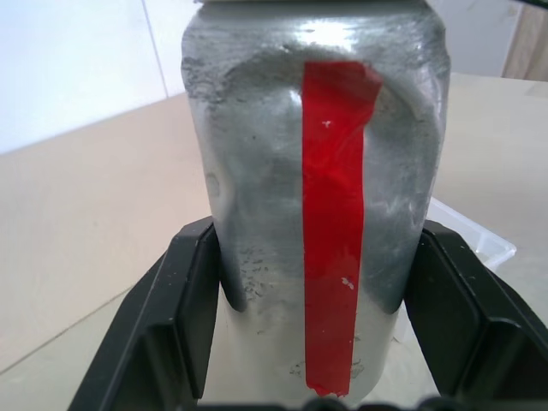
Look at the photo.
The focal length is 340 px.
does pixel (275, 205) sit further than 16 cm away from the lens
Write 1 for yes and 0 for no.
0
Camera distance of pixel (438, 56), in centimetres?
6.1
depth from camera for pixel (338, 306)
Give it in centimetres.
7.6
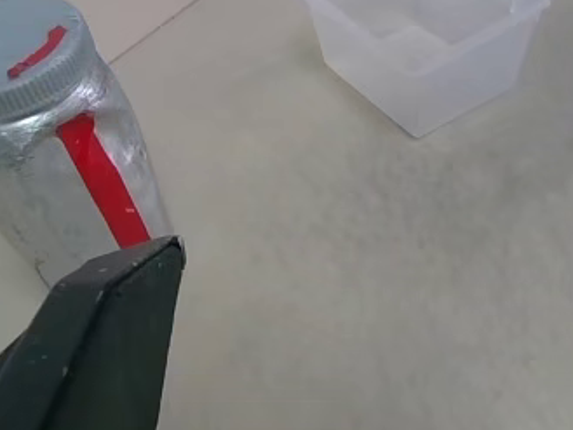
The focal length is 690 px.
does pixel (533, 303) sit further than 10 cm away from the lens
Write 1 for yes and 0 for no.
1
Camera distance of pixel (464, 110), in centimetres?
29.0
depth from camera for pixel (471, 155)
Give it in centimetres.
27.7
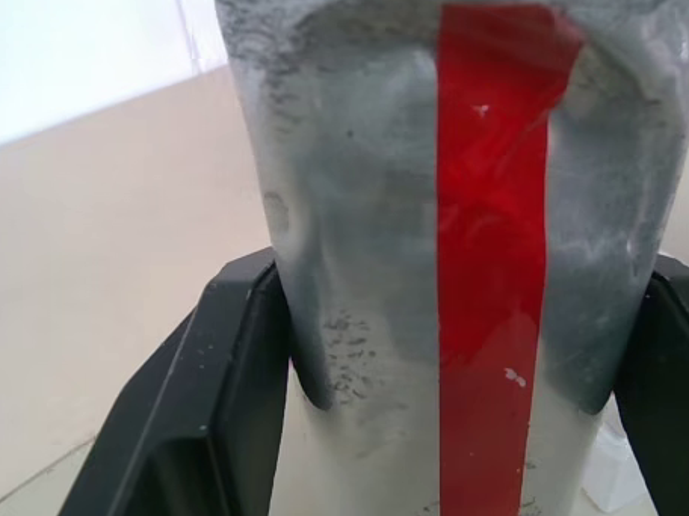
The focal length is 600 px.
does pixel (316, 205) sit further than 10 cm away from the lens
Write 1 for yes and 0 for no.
0
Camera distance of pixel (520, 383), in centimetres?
7.1
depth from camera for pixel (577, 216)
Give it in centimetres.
6.0
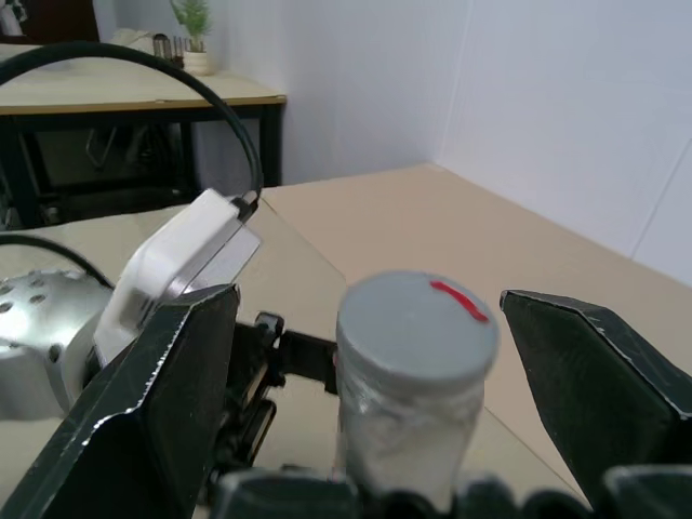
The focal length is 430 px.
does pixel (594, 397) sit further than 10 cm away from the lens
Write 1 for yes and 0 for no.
0
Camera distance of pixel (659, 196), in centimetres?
56.1
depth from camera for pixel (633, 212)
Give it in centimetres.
59.1
